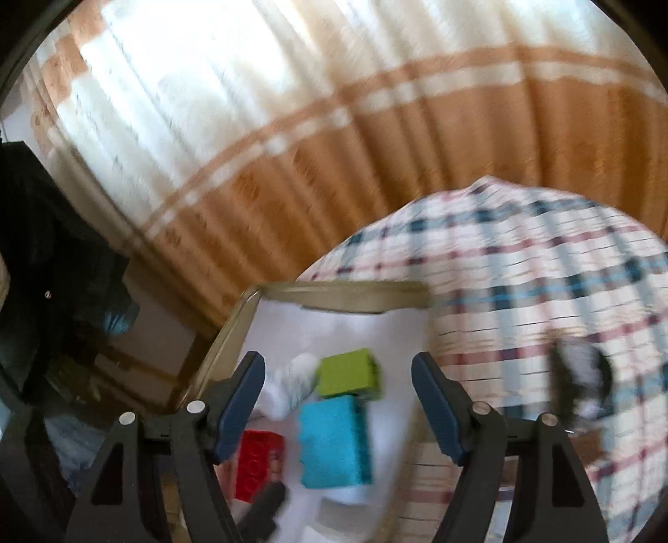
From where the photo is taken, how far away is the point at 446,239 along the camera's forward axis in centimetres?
25.1

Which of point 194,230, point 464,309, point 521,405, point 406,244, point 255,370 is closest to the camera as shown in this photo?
point 255,370

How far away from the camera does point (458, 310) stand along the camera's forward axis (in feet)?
0.662

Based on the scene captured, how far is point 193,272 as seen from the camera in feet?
2.802

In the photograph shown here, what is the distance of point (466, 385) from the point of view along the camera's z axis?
0.533 ft

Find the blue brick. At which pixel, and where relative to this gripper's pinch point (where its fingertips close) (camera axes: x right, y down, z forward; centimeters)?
[334, 443], offset (-0.3, 6.0, 1.0)

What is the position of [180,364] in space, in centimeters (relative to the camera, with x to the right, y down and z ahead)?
(-87.5, 43.0, 120.3)

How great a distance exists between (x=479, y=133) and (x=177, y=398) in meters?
1.271

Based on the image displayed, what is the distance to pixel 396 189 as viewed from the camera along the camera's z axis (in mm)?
483

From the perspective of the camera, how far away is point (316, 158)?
489 millimetres

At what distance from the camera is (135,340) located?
964 millimetres

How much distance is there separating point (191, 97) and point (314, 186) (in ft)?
1.237

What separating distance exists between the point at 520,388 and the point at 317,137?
521 mm

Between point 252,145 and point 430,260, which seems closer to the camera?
point 430,260

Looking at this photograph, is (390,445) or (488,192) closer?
(390,445)

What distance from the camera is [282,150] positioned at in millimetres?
435

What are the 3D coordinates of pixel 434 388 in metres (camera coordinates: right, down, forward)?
(0.032, 0.033, 0.075)

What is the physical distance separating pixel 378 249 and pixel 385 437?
198 mm
